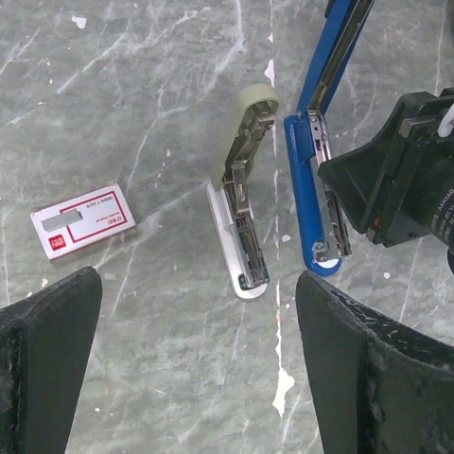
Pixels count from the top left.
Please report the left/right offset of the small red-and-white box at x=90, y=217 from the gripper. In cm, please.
Left: 8.8 cm
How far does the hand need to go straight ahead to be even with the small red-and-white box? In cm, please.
12.0 cm
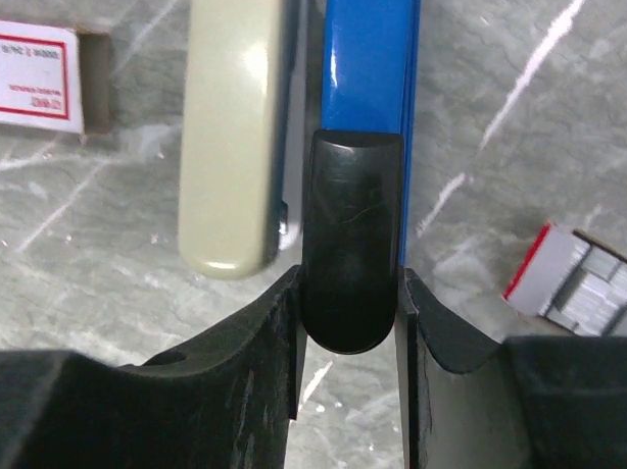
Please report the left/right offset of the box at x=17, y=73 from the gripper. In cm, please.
Left: 12.2 cm
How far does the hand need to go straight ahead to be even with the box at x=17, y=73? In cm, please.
6.0 cm
